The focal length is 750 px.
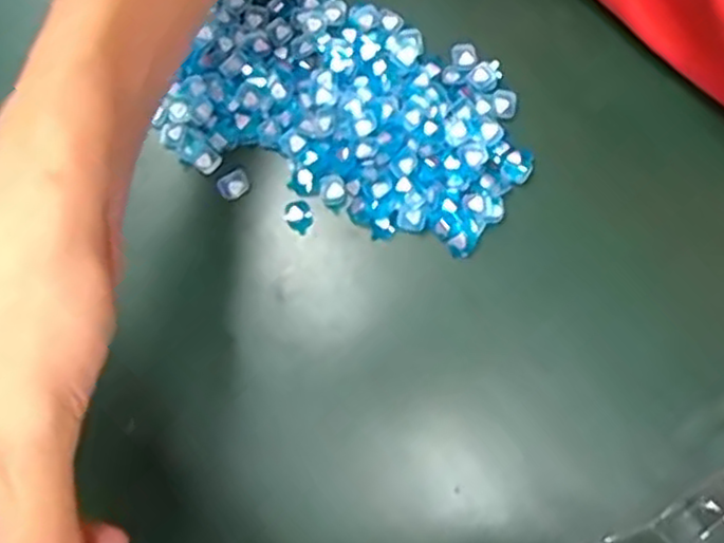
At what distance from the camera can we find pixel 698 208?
1.157 ft

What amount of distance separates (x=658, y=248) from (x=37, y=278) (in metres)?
0.28

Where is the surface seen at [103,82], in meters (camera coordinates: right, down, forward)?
(-0.072, -0.054, 0.213)

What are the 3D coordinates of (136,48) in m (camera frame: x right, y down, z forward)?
(-0.068, -0.068, 0.228)

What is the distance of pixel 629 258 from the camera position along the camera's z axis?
1.182 feet

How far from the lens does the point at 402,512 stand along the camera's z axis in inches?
13.53

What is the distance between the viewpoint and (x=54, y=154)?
201 millimetres

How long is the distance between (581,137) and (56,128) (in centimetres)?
26.4

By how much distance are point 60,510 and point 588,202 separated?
277 mm

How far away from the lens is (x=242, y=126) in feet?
1.05

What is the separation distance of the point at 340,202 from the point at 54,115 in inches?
5.31

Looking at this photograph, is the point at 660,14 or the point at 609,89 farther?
the point at 609,89

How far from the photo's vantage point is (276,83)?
320 mm

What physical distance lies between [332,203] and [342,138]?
27 mm

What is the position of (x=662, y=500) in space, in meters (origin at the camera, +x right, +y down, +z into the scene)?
(0.117, 0.087, 0.294)

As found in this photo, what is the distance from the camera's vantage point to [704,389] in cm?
31.2

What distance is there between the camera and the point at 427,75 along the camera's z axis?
0.32 meters

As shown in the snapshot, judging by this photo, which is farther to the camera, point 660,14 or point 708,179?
point 708,179

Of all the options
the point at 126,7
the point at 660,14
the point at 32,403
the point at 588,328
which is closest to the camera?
the point at 32,403

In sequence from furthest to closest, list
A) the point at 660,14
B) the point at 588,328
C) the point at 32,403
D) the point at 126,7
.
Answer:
the point at 588,328, the point at 660,14, the point at 126,7, the point at 32,403

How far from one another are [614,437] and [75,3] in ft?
0.87

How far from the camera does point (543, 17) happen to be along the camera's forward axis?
1.230 ft

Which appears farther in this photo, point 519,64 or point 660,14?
point 519,64
